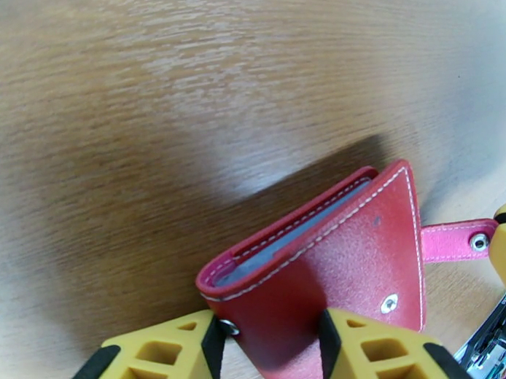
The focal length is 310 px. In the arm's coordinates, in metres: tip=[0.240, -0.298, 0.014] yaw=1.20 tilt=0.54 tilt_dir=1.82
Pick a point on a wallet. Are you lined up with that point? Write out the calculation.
Wallet: at (352, 251)
Where the gripper would land: (284, 315)
Gap right in the picture ≈ 0.018 m
Gap up in the picture ≈ 0.022 m
Picture right, in the arm's axes = (cos(yaw), sin(yaw)) = (cos(1.20), sin(1.20)) = (0.362, 0.932)
Picture up, in the arm's axes = (-sin(yaw), cos(yaw)) = (-0.932, 0.362)
Move = gap right × picture right + gap up × picture up = 0.018 × (0.362, 0.932) + 0.022 × (-0.932, 0.362) = (-0.014, 0.025) m
New position = tip + move = (0.240, -0.298) + (-0.014, 0.025) = (0.226, -0.273) m
Distance to move = √((-0.014)² + 0.025²) = 0.029 m
Lined up (within 0.02 m)? 0.029 ≥ 0.02, so no
